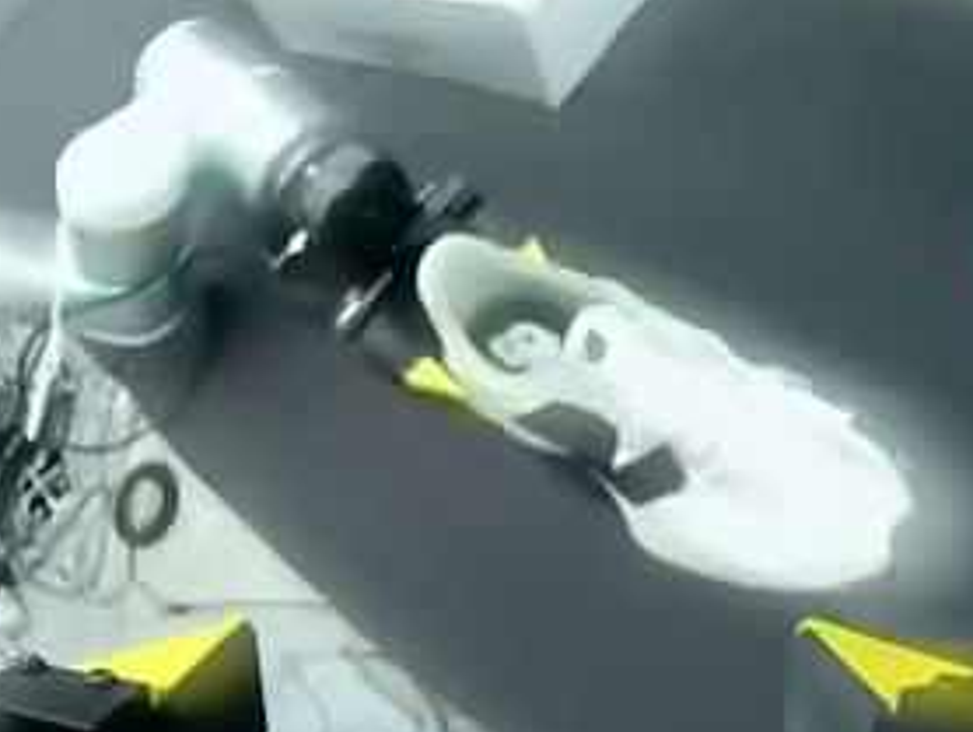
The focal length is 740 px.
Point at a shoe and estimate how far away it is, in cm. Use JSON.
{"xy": [750, 481], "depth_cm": 33.9}
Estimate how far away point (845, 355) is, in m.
0.43
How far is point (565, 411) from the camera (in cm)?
36.9
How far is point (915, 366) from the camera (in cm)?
40.9
